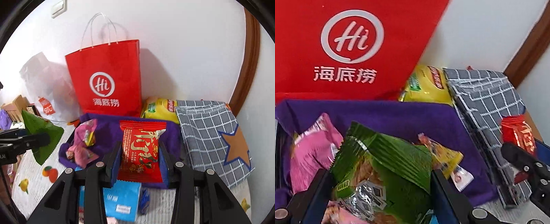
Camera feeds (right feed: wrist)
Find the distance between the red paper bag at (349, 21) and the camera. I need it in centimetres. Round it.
Around 23 centimetres.
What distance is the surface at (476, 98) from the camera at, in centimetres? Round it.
Around 49 centimetres.
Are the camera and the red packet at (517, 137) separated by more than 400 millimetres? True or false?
False.
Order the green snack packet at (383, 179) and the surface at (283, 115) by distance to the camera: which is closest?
The green snack packet at (383, 179).
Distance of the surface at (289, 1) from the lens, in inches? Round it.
Around 7 inches.
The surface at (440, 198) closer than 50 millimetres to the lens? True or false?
False.
